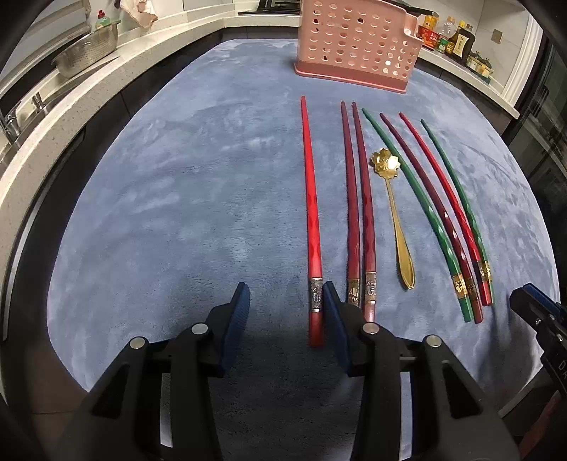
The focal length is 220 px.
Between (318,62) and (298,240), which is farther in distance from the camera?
(318,62)

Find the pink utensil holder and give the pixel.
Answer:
(358, 43)

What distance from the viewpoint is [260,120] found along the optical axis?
195 millimetres

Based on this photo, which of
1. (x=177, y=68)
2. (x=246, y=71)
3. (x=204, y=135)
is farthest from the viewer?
(x=177, y=68)

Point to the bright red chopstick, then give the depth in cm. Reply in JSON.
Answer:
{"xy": [311, 219], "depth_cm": 14.2}

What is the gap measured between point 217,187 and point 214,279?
69mm

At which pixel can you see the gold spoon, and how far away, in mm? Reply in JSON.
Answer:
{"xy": [396, 219], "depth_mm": 149}

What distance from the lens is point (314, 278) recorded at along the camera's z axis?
124mm

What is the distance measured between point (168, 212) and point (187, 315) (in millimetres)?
75

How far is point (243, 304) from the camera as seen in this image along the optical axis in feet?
0.334

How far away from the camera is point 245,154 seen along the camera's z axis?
17.1 centimetres

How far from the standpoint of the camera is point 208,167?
16.3 centimetres

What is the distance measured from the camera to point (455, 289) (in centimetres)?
12.2

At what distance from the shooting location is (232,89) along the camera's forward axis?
0.230 meters

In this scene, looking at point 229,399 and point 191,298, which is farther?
point 191,298

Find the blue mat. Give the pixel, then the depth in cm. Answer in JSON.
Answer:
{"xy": [177, 195], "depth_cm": 15.0}

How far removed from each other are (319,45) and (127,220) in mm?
304

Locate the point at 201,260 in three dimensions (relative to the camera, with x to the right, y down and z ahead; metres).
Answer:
(-0.052, 0.019, 0.128)

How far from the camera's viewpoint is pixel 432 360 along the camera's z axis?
0.168 ft

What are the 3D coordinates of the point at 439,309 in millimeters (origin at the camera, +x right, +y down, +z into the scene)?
(108, 55, 116)

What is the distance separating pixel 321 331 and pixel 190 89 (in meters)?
0.317
